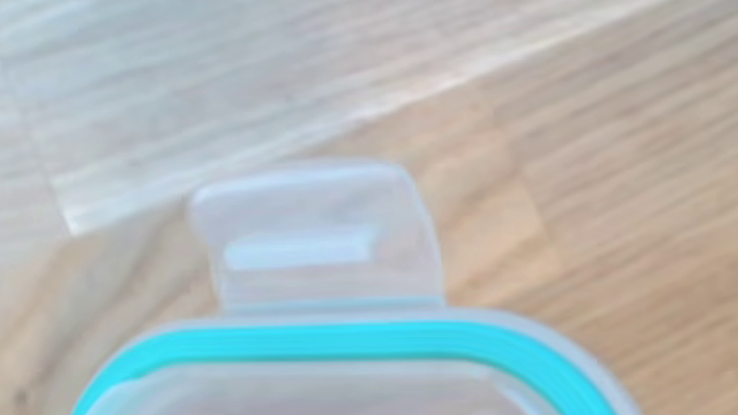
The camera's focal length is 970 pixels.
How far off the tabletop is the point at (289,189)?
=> 0.000m.
